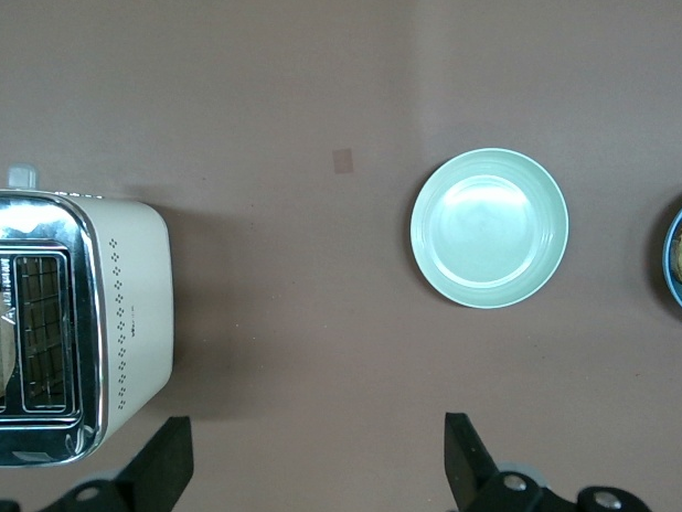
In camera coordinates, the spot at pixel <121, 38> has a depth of 52.9 centimeters.
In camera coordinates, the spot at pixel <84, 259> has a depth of 36.7 centimeters.
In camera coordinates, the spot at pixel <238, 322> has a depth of 55.7 centimeters.
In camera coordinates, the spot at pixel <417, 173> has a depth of 54.3 centimeters.
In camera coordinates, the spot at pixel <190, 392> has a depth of 56.4 centimeters.
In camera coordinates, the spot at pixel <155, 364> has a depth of 48.1 centimeters.
